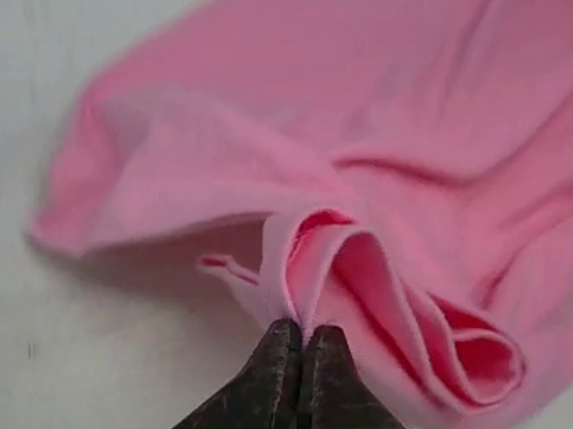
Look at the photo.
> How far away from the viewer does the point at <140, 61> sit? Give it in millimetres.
287
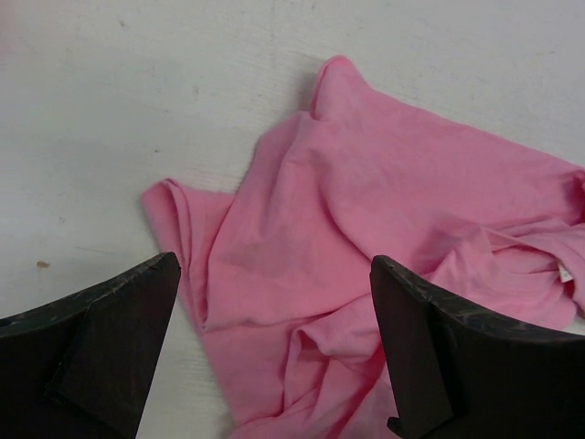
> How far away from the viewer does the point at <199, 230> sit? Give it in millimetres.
238
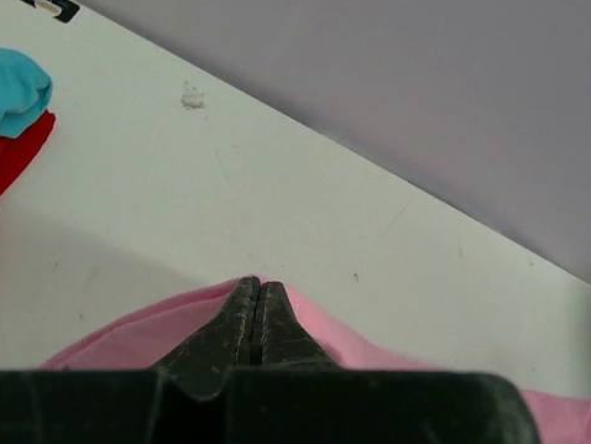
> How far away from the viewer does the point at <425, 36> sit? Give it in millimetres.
488
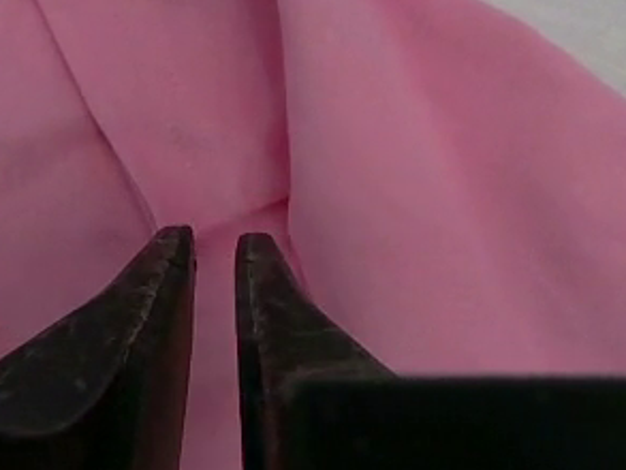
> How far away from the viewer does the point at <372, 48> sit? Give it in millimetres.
172
